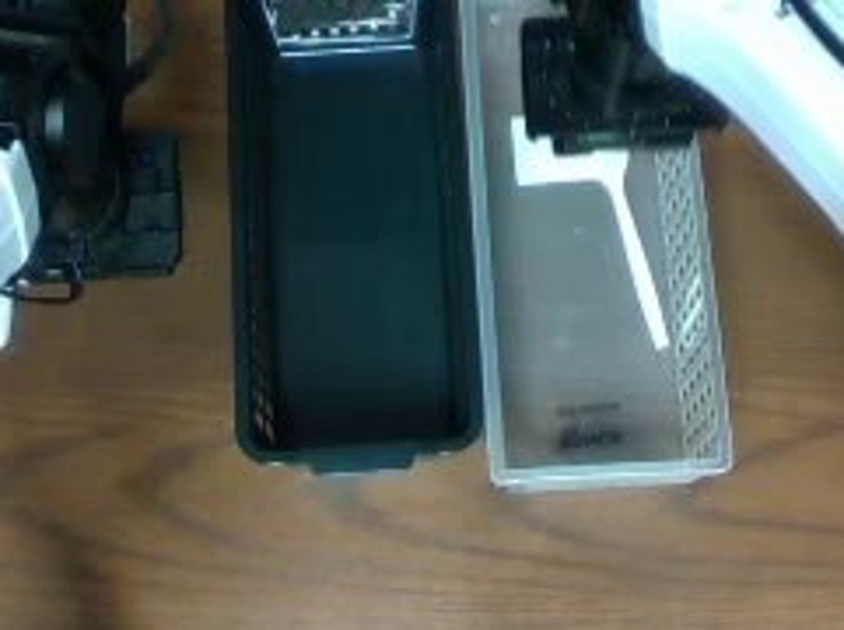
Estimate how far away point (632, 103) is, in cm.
77.1
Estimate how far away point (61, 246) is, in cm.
69.8
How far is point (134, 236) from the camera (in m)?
0.731
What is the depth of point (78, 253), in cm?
71.9
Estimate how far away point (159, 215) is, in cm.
73.3
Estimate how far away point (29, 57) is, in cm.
55.7
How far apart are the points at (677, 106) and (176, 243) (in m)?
0.259
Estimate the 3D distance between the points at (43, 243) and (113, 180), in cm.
4.0
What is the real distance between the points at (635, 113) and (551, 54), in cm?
5.7
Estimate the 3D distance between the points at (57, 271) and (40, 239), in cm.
5.2
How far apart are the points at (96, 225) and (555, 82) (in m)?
0.248
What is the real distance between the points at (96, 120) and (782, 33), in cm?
25.8
